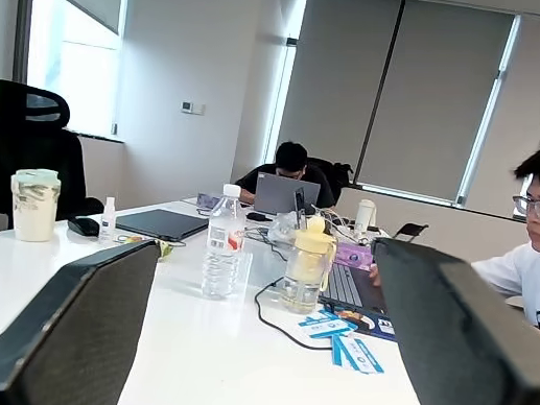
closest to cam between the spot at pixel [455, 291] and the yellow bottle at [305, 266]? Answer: spot at pixel [455, 291]
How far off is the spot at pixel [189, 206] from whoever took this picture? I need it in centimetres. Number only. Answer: 145.6
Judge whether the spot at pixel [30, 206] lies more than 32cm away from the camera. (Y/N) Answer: Y
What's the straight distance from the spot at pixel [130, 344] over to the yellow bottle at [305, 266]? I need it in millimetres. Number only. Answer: 515
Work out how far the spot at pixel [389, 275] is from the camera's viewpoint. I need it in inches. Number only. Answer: 3.5
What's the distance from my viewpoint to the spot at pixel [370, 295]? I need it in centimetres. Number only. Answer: 76.6
